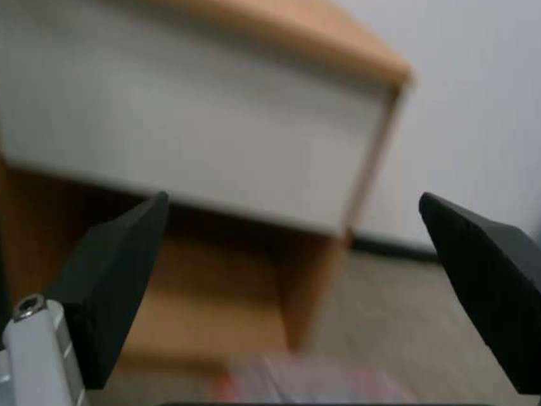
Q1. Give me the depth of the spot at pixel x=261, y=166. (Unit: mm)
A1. around 329 mm

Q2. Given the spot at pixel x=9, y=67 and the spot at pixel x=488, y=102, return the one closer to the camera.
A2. the spot at pixel x=9, y=67

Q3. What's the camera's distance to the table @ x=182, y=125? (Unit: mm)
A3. around 298 mm

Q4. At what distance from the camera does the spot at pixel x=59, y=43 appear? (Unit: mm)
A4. around 253 mm

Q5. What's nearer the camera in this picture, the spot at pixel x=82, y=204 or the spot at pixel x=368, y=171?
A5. the spot at pixel x=368, y=171

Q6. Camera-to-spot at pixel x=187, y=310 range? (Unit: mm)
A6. around 517 mm

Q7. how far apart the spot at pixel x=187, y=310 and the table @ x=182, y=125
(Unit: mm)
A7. around 295 mm

